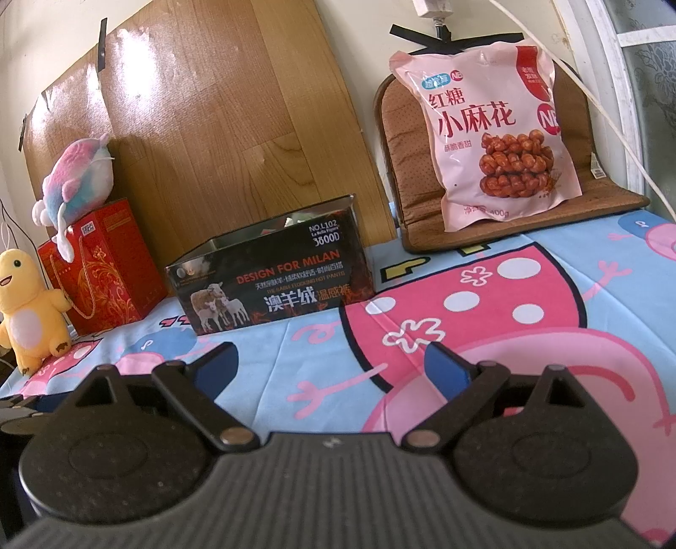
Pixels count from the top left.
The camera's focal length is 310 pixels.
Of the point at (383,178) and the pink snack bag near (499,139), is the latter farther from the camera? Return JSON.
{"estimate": false}
